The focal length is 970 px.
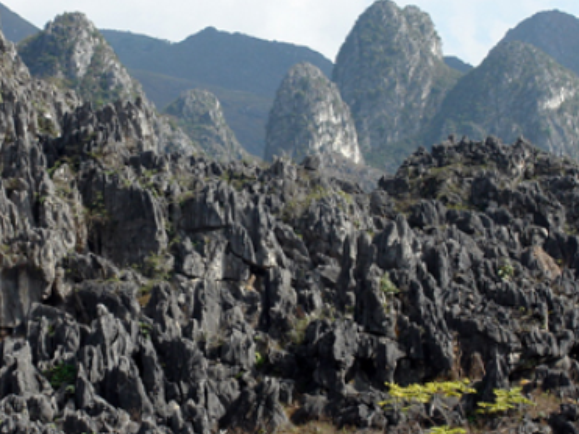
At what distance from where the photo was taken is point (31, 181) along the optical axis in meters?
31.7

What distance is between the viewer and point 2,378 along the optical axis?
69.5ft

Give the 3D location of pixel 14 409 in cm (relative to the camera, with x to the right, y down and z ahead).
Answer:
(-541, 379, 1872)

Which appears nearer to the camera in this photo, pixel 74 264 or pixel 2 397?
pixel 2 397

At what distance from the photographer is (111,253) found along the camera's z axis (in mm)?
32391

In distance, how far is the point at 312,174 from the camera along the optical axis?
134 ft

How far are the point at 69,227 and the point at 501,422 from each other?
14.9 meters

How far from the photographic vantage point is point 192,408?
73.7 ft

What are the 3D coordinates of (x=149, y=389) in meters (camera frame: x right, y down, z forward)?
(-3.41, 4.16, 23.16)

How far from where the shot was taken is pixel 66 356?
23148mm

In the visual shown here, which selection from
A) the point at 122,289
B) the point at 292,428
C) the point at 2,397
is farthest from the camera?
the point at 122,289

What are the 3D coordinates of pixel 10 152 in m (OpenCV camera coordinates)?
(-9.65, -2.21, 33.02)

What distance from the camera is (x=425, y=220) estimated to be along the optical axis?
126 ft

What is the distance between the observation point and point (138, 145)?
38108 millimetres

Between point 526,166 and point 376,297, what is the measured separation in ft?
65.2

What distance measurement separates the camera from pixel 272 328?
30.4 m

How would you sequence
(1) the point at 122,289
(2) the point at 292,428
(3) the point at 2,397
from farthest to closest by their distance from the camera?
(1) the point at 122,289, (2) the point at 292,428, (3) the point at 2,397

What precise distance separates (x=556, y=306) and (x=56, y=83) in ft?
138

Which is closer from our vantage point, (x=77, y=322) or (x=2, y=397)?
(x=2, y=397)

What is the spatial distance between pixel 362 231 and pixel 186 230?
6785 mm

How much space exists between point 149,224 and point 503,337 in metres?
11.8

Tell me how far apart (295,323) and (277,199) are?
6856mm

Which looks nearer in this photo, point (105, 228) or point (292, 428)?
point (292, 428)
